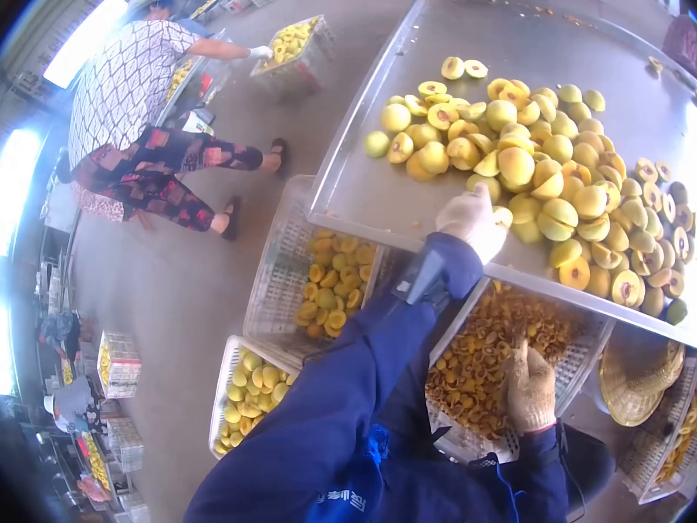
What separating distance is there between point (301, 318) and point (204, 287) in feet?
2.027

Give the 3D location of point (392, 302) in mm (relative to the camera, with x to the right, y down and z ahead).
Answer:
(53, 50, 318)

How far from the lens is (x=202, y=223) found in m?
1.042

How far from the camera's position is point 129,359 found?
1336mm

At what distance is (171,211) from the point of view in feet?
3.004

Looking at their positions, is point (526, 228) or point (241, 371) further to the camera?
point (241, 371)

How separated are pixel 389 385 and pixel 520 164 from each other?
38.8 centimetres

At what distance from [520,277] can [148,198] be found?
1164mm

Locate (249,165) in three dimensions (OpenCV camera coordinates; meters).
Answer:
(-0.411, -0.393, 1.006)

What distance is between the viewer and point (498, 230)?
0.365m

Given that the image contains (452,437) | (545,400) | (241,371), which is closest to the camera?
(545,400)

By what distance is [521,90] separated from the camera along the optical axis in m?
0.410

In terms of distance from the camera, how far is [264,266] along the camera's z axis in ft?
2.573

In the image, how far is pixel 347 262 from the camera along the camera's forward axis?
36.17 inches

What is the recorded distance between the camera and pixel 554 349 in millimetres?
553

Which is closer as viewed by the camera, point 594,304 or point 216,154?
point 594,304

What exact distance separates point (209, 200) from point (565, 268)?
169.1 centimetres

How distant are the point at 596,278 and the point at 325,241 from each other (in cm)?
81.1

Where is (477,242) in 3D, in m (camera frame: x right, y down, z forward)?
(0.173, -0.025, 0.332)

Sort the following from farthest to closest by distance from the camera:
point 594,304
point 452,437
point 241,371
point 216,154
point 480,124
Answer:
point 216,154
point 241,371
point 452,437
point 480,124
point 594,304

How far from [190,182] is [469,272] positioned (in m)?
1.920

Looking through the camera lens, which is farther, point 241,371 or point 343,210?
point 241,371

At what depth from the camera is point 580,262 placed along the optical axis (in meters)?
0.328
